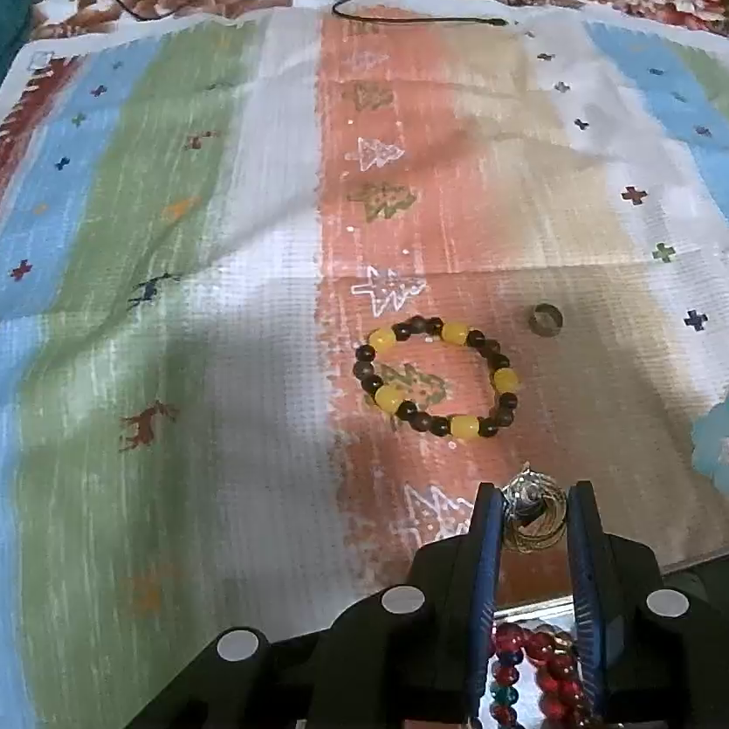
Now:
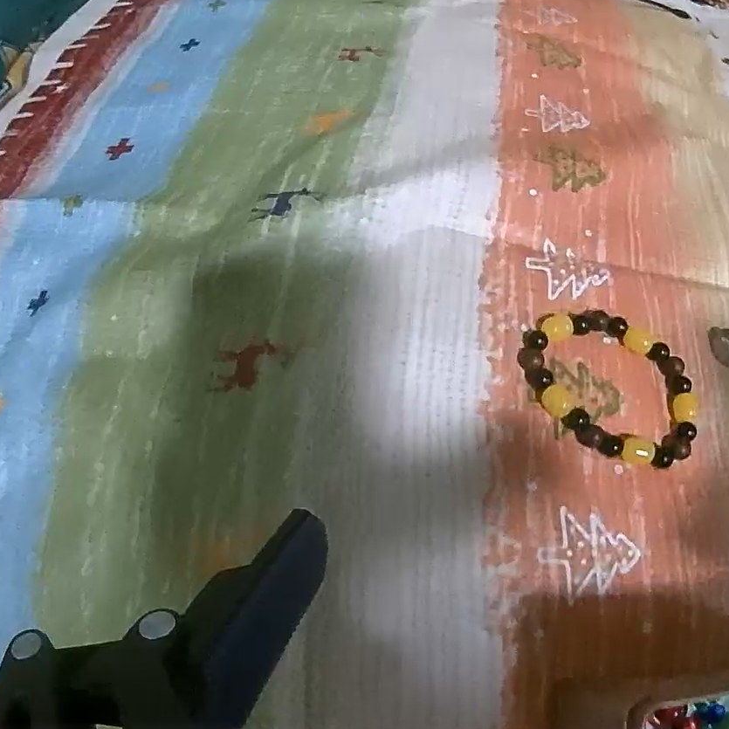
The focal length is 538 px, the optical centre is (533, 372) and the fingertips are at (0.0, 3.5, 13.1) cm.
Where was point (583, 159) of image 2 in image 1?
[393, 188]
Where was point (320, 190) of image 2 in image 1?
[178, 271]
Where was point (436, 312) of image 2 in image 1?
[281, 349]
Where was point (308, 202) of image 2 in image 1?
[169, 284]
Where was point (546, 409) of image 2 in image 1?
[381, 408]
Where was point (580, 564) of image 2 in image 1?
[427, 529]
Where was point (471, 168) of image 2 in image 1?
[296, 221]
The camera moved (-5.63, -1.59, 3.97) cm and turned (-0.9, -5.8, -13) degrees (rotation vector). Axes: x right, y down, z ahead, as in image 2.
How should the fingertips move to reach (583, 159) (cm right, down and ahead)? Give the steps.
Same point in image 1: (393, 188)
Lens distortion: too large to triangulate
Estimated depth ≈ 29.1 cm
Right of the camera ≈ 2.9 cm
Down from the camera ≈ -12.2 cm
From the fingertips = (right, down, depth) − fingertips = (2.9, -12.2, 29.1) − (0.0, 3.5, 13.1) = (2.9, -15.7, 16.0) cm
Between the fingers? no
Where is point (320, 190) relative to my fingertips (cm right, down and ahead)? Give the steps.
Same point in image 1: (178, 271)
Lens distortion: too large to triangulate
Estimated depth ≈ 23.7 cm
Right of the camera ≈ -10.4 cm
Down from the camera ≈ -8.8 cm
From the fingertips = (right, down, depth) − fingertips = (-10.4, -8.8, 23.7) − (0.0, 3.5, 13.1) = (-10.4, -12.3, 10.6) cm
Between the fingers? no
